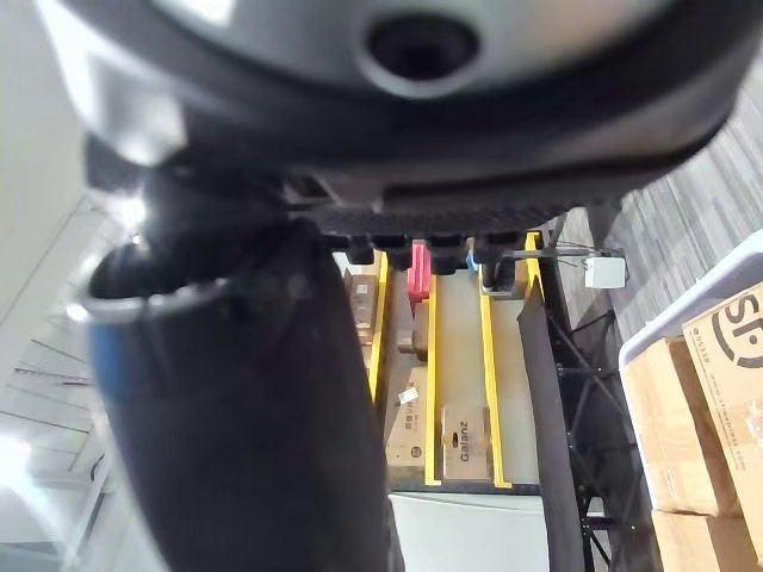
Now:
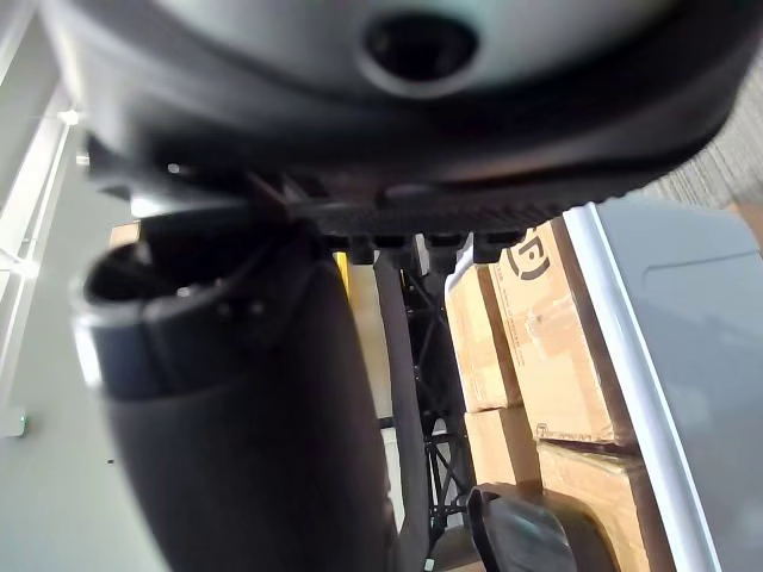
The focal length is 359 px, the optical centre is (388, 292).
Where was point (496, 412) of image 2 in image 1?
[702, 520]
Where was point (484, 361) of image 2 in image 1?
[682, 454]
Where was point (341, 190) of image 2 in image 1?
on the gripper
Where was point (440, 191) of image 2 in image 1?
on the gripper
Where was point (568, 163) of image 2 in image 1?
on the gripper
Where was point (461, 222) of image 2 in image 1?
on the gripper
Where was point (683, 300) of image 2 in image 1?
out of view
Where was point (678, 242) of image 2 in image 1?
out of view
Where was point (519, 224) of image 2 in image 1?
on the gripper
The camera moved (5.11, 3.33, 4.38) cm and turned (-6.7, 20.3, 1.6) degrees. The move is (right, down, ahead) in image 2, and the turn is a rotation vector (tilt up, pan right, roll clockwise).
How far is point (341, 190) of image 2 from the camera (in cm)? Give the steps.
In image 1: it moves with the camera, so can't triangulate
Depth ~ 5.9 cm
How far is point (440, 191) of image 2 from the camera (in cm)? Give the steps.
In image 1: it moves with the camera, so can't triangulate
Depth ~ 6.1 cm
